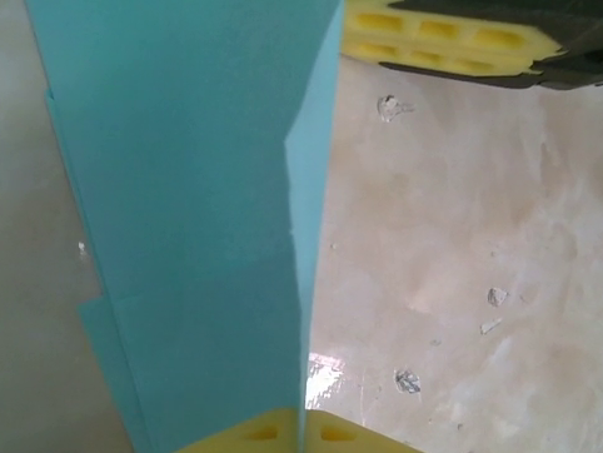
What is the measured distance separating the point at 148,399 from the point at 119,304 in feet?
0.070

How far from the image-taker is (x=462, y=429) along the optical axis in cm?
15.0

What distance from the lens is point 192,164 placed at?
0.110 metres

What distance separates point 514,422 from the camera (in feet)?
0.535

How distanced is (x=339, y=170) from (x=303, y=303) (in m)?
0.037

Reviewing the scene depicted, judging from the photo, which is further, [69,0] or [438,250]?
[438,250]

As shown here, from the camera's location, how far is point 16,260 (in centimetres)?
9.2

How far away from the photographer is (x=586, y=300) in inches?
7.47

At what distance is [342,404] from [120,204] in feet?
0.246

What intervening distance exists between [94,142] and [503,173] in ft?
0.426

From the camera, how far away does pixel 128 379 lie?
100 millimetres

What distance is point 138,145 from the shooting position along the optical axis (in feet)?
0.343

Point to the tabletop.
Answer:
[492,294]

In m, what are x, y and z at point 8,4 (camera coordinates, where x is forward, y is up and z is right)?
(0.095, 0.042, -0.056)

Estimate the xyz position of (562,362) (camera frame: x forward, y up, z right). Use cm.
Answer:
(17.9, -5.0, 9.7)

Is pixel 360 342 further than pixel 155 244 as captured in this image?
Yes

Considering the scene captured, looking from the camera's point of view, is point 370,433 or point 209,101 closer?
point 370,433

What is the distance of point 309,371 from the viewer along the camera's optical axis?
12.3cm
